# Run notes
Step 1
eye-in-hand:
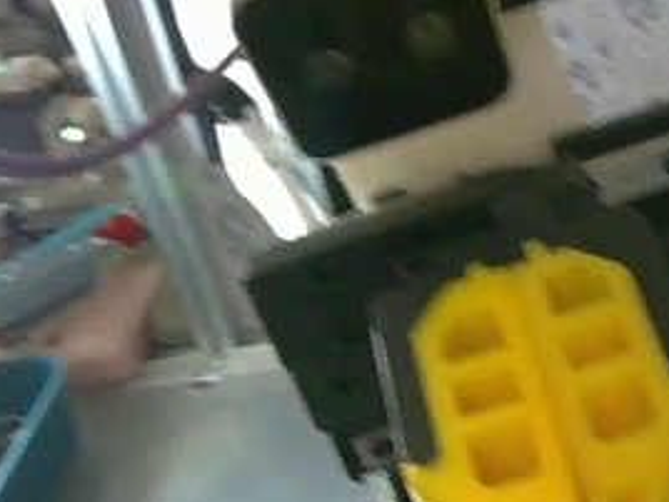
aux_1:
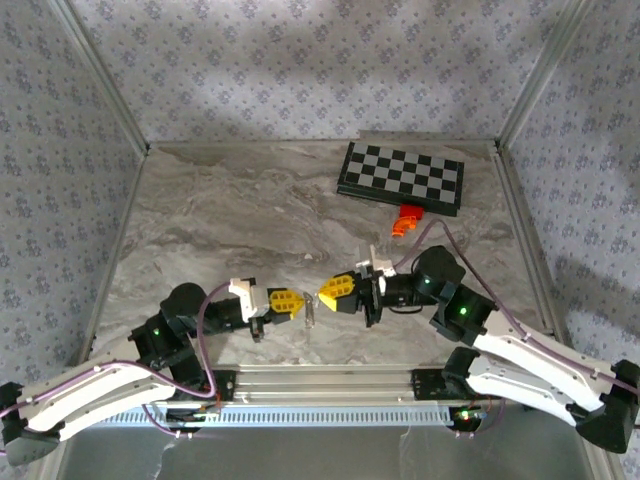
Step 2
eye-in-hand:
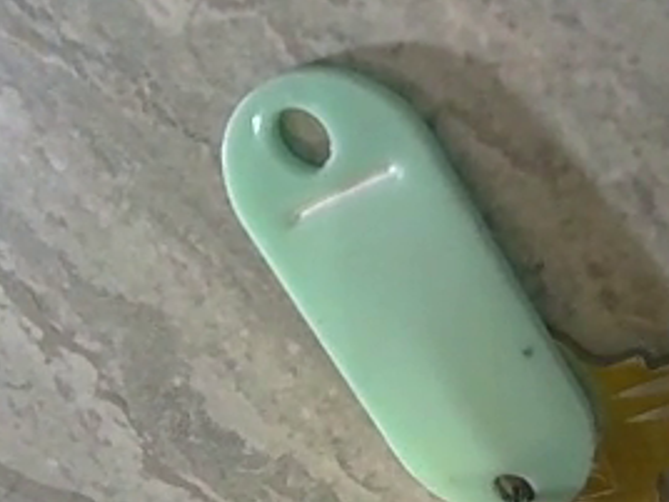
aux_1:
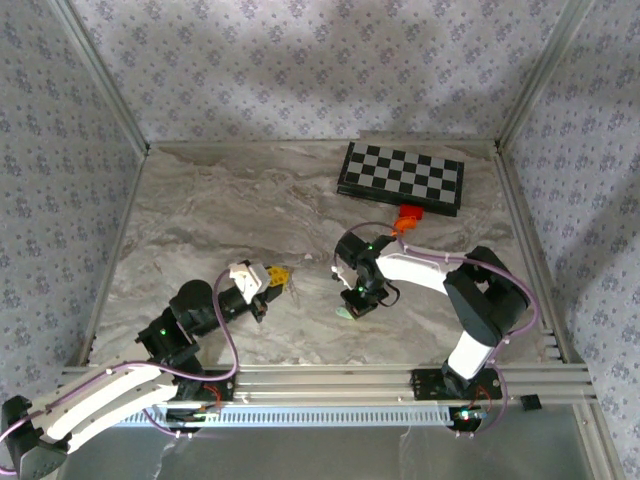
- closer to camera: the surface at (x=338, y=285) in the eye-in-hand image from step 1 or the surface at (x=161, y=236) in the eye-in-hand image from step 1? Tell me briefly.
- the surface at (x=338, y=285) in the eye-in-hand image from step 1
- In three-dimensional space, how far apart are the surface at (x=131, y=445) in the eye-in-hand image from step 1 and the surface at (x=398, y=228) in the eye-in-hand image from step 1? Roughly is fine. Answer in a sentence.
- They're about 0.60 m apart.
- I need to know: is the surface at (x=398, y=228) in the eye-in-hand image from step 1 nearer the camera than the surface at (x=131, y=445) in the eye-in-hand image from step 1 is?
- yep
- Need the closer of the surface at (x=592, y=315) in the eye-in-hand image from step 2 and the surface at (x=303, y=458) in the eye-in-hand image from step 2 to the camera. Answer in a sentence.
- The surface at (x=592, y=315) in the eye-in-hand image from step 2 is in front.
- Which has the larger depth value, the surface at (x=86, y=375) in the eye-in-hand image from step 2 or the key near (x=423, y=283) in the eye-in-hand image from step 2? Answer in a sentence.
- The surface at (x=86, y=375) in the eye-in-hand image from step 2 is further.
